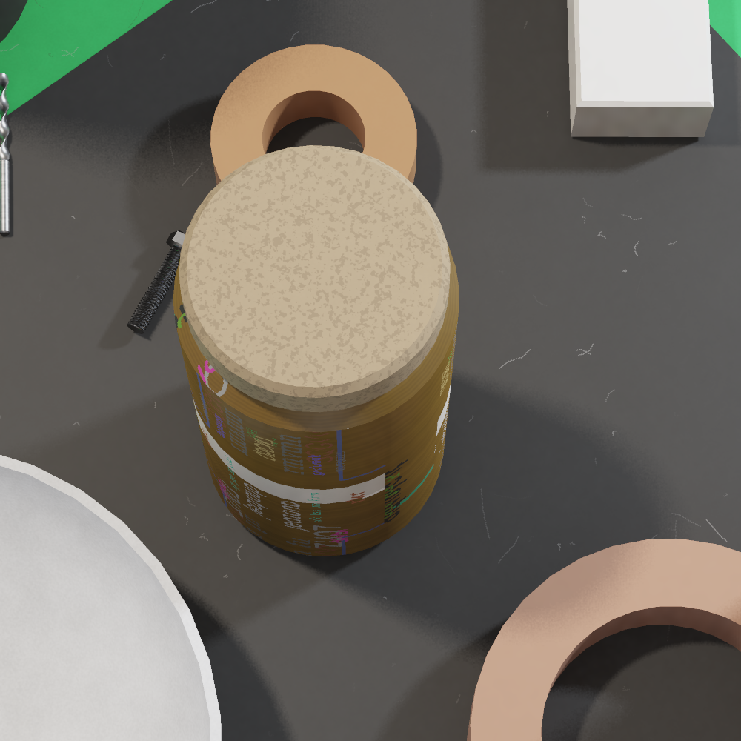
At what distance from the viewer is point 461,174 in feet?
2.37

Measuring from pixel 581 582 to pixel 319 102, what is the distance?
0.18 meters

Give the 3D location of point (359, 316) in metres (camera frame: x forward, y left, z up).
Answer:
(0.548, 0.003, 0.013)

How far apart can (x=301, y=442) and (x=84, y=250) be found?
17.1 centimetres

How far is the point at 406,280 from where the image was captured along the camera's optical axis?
55.1 cm

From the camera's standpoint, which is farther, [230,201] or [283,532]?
[283,532]

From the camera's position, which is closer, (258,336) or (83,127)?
(258,336)

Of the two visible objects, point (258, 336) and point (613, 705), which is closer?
point (258, 336)

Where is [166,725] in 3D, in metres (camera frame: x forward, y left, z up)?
(0.642, 0.057, -0.100)

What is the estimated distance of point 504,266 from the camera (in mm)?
711

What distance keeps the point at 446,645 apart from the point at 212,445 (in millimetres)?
102

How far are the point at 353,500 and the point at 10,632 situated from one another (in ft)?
0.39

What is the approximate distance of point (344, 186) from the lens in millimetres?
559

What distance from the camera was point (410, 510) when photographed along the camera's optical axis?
667 mm

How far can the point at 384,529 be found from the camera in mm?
664

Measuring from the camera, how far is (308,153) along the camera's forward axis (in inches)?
22.13

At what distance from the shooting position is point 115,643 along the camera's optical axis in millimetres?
654
